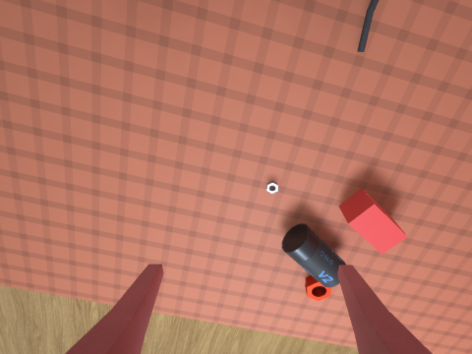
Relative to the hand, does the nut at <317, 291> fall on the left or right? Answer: right
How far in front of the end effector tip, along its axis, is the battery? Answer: ~3 in
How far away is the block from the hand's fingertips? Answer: ~6 in
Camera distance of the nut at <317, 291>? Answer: ~12 in
